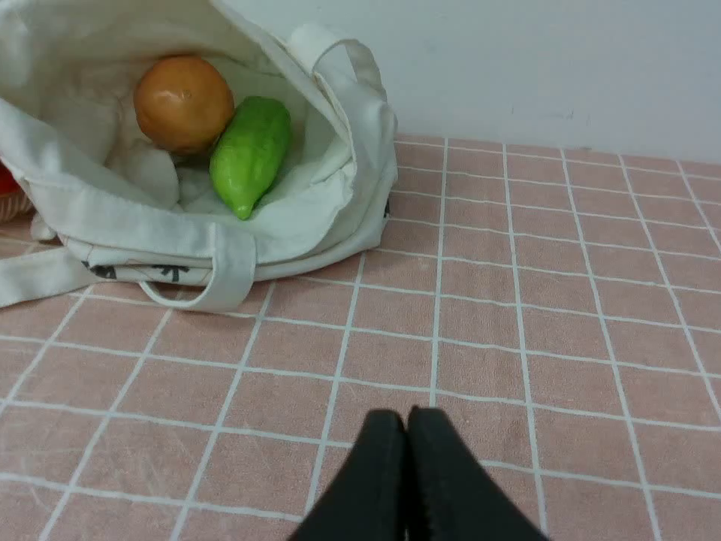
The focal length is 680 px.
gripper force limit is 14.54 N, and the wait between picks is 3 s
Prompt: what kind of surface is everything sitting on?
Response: it's a pinkish-brown surface with a grid of pale lines.

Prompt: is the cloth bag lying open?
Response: yes, it's open

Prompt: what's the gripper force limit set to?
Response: 14.54 N

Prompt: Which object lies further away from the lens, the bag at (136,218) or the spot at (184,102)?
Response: spot at (184,102)

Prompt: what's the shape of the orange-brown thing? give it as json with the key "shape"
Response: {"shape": "round"}

